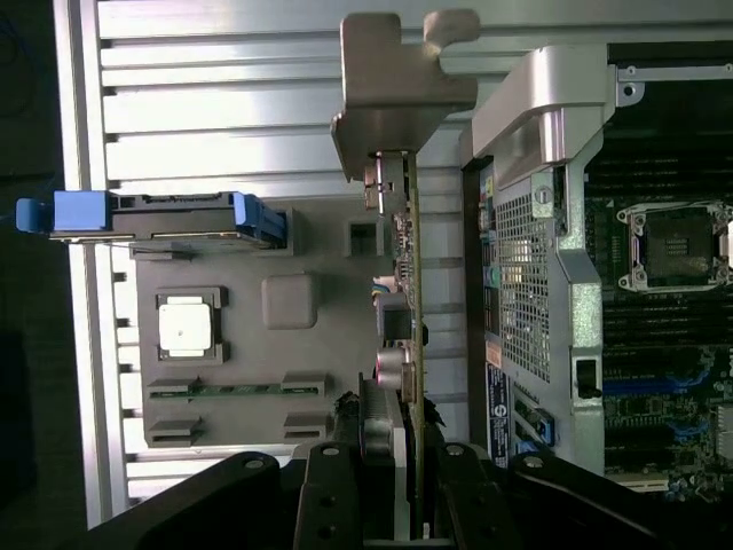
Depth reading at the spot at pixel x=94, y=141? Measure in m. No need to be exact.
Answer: 0.39
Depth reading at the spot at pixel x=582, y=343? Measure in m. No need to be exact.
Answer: 0.23
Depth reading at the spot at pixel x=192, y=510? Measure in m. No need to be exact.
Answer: 0.08
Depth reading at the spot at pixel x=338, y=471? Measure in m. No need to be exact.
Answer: 0.10
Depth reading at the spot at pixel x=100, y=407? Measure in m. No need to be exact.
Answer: 0.39
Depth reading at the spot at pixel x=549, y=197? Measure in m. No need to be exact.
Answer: 0.24
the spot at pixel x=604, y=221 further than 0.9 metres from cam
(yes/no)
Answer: no
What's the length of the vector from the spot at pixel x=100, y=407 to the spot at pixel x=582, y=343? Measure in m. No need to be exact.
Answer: 0.39
